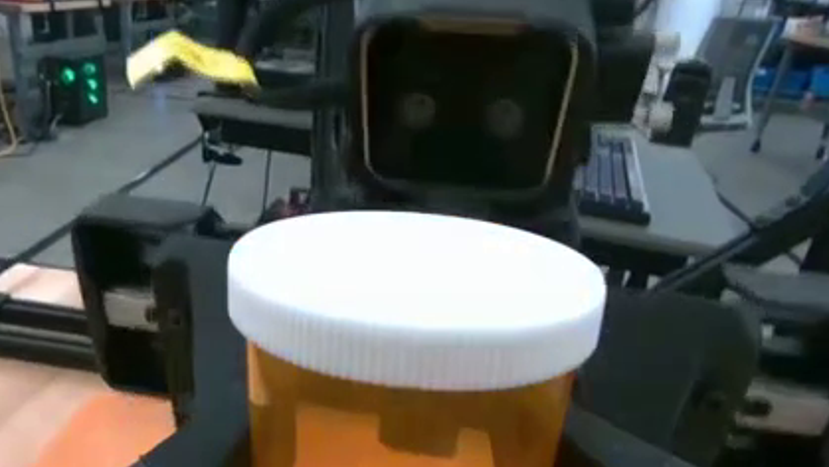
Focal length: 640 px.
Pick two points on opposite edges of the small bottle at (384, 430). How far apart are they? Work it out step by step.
Actual span ≈ 3.6 cm
Opposite edges: (252, 430), (560, 430)
Span in the image = 560 − 252 = 308 px
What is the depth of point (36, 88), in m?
4.209
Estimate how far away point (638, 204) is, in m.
0.811
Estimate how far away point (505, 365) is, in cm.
6.2
